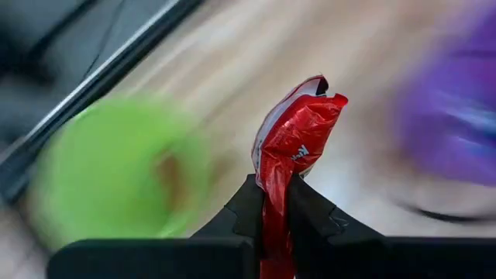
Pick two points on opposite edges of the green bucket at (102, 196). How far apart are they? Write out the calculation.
Physical size: about 24.9 cm
Edges: (36, 179), (208, 160)
Apparent size = sqrt((208 - 36)^2 + (179 - 160)^2) = 173 px
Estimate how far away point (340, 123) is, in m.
0.332
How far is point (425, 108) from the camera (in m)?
0.322
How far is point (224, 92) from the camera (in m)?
0.351
